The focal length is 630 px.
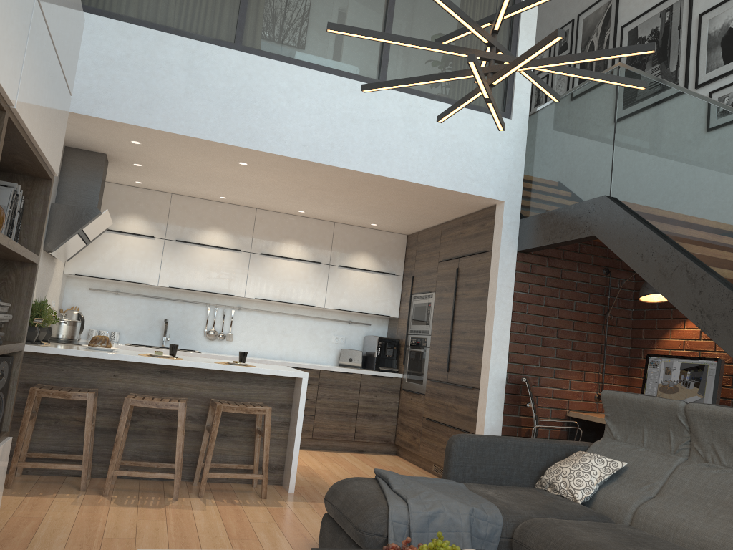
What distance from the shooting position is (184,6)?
456 centimetres

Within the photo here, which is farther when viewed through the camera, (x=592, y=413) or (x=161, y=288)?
(x=161, y=288)

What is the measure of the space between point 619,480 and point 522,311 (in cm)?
201

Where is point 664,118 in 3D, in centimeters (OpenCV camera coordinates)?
(184, -97, 392)

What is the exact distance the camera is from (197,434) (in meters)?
4.53

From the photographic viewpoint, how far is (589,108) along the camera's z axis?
4.66 meters

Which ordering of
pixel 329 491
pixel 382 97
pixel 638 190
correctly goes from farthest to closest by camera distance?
pixel 382 97 → pixel 638 190 → pixel 329 491

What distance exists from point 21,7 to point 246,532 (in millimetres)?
2740

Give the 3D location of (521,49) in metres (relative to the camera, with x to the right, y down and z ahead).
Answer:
(1.32, -1.91, 5.40)

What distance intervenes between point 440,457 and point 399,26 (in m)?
3.68

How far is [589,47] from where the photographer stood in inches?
264

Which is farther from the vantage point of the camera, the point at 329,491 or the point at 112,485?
the point at 112,485

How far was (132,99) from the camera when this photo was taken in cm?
435

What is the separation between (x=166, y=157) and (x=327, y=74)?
1456 mm

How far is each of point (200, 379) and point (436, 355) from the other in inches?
93.4

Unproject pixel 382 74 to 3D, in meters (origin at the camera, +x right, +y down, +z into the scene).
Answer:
(0.13, -1.57, 4.99)

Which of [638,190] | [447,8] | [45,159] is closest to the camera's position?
[447,8]

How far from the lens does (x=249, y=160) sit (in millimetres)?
4899

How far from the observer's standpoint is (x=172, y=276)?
6.34 meters

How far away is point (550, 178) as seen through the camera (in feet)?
16.4

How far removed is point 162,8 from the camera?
4.51m

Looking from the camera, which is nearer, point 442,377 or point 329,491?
point 329,491

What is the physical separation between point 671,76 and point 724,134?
235 cm
